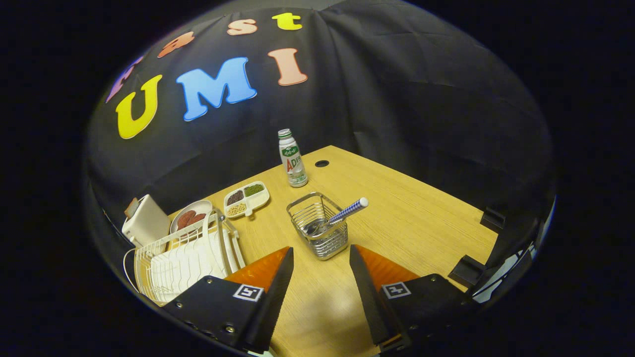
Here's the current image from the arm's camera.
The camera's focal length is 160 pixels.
What's the camera depth reading for the spoon at (x=347, y=210)?
21.3 cm, roughly.
Could you tell me how far apart the small bottle at (x=292, y=158) and the spoon at (x=347, y=210) really are?
About 30.2 cm apart.
What's the length of the vector from the wooden table at (x=421, y=218) to the surface at (x=282, y=92)?
85.4 cm
From the white bowl at (x=191, y=215), how far is the white plate at (x=229, y=248)?
My estimate is 27.4 cm.
